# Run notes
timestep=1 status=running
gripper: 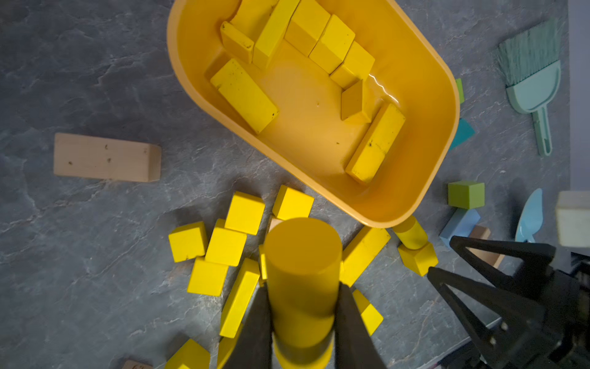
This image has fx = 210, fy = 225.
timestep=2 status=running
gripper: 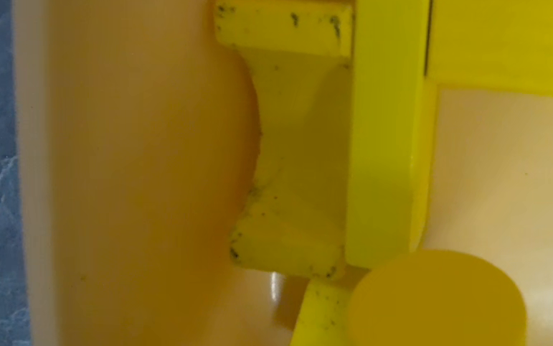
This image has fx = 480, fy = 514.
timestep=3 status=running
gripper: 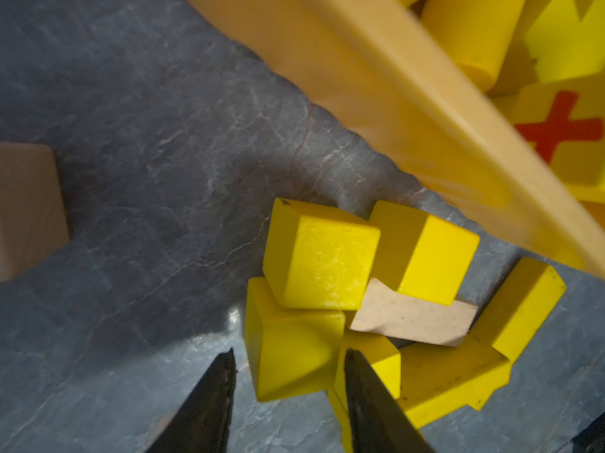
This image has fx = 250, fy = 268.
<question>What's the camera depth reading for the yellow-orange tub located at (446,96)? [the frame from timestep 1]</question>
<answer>20.6 centimetres</answer>
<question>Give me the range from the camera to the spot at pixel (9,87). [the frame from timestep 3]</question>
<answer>6.5 centimetres</answer>
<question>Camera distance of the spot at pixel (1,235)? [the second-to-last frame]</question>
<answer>19.5 centimetres</answer>
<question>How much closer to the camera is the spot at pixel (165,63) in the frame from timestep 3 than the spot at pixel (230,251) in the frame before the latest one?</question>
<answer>4.8 centimetres</answer>
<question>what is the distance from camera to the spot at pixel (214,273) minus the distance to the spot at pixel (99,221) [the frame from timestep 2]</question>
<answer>3.2 centimetres</answer>
